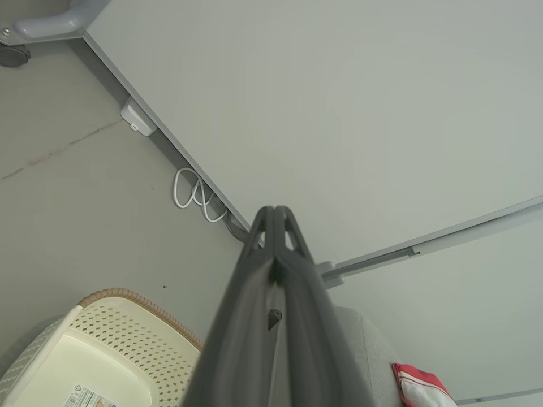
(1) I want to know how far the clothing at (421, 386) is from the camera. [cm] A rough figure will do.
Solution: Around 57 centimeters
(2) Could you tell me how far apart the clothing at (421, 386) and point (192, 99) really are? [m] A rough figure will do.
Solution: Around 0.83 meters
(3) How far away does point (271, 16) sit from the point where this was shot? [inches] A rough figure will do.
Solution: Around 22 inches
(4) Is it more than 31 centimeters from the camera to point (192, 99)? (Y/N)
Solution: Y
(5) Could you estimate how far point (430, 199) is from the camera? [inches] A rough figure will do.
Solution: Around 30 inches
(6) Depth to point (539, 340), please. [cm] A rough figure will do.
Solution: Around 101 centimeters
